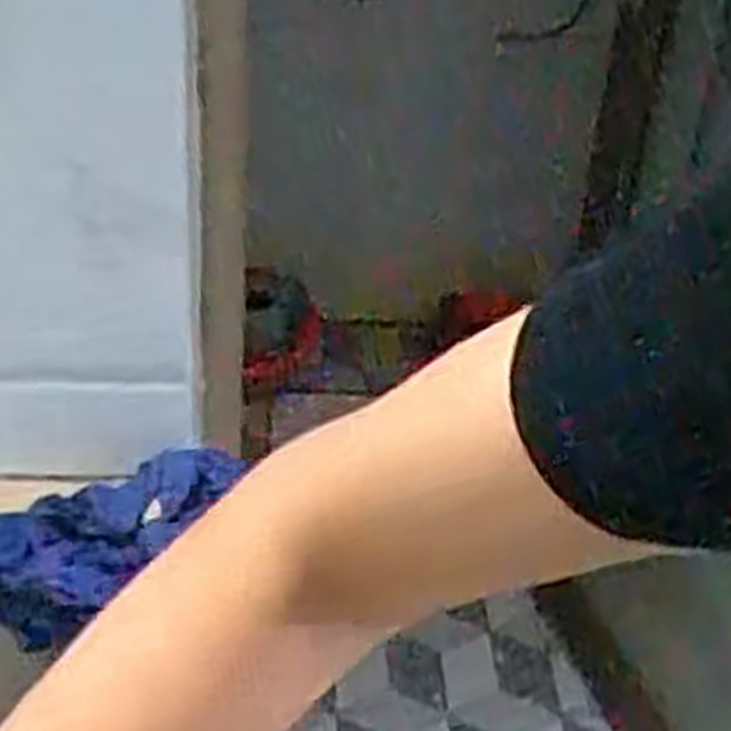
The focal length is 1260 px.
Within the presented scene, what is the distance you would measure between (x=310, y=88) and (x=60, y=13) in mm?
254

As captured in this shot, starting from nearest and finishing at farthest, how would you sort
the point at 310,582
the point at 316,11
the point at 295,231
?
the point at 310,582 < the point at 316,11 < the point at 295,231

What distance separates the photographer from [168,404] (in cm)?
83.2

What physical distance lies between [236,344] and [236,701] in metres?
0.425

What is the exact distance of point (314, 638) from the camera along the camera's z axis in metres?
0.408

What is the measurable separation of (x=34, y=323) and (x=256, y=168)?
0.650ft

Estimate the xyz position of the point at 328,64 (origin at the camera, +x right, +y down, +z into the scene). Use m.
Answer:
(-0.017, -0.141, 0.583)

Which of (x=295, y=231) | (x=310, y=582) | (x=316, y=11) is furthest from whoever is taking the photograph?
(x=295, y=231)

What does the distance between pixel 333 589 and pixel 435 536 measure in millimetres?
36

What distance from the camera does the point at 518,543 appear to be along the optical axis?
16.16 inches

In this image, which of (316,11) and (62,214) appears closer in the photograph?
(316,11)

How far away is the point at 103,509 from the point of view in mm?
731

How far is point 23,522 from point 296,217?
9.55 inches

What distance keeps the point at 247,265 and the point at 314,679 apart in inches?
14.13

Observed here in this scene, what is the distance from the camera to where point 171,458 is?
76.8 centimetres

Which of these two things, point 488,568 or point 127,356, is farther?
point 127,356

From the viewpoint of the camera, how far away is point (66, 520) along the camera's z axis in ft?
2.399

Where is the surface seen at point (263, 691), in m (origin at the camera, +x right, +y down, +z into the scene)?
(-0.033, 0.104, 0.407)

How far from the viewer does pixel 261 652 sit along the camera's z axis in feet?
1.306

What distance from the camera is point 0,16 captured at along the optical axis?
2.510 feet

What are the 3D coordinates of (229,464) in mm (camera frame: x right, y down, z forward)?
(-84, 61, 779)

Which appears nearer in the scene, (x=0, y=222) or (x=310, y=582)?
(x=310, y=582)

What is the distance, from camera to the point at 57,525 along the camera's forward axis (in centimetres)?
73.2
